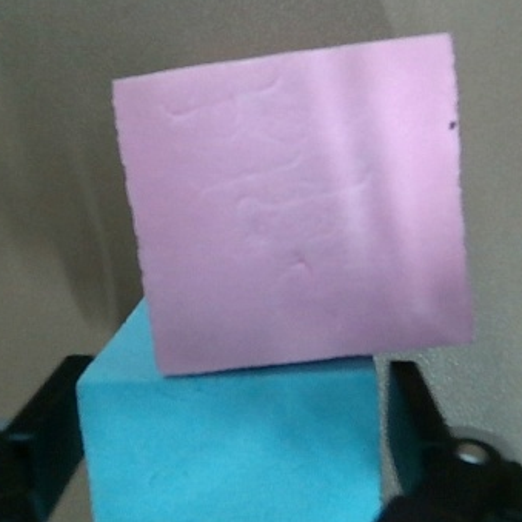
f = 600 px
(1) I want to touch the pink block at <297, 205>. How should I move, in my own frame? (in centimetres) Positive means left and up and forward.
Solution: (-1, 6, -5)
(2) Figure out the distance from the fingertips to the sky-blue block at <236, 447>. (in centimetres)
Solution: 5
